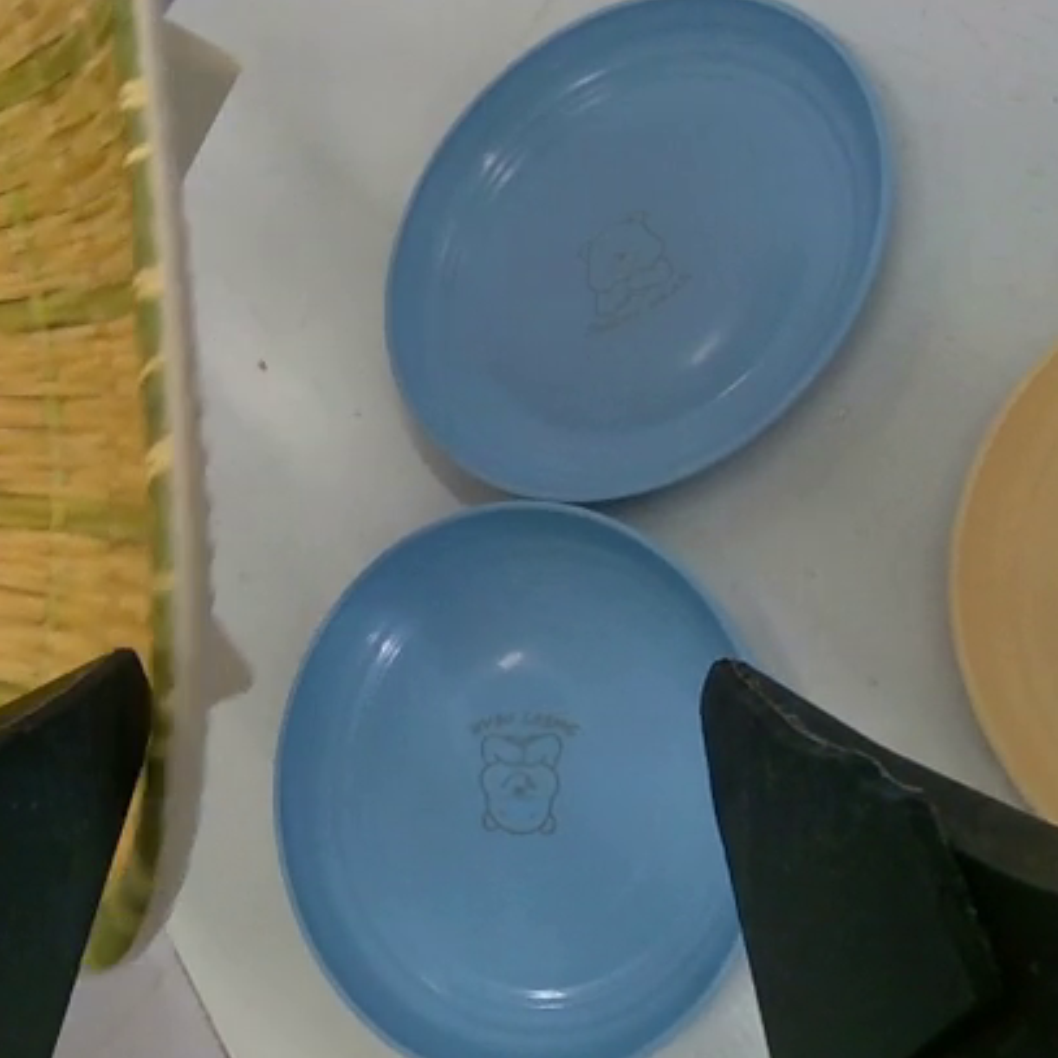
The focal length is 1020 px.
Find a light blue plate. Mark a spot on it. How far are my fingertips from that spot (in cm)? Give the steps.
Where the fingertips would meet: pixel (422, 677), depth ~ 14.9 cm
Light blue plate: pixel (640, 243), depth ~ 38.7 cm
Forward = object depth - fingertip depth = 38.7 - 14.9 = 23.8 cm
Right of the fingertips ~ 7.3 cm
Down from the fingertips ~ -13.9 cm
Total distance = sqrt(forward**2 + right**2 + down**2) = sqrt(23.8**2 + 7.3**2 + (-13.9)**2) = 28.5 cm
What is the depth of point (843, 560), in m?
0.328
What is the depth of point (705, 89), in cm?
38.1
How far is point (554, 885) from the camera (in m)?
0.354
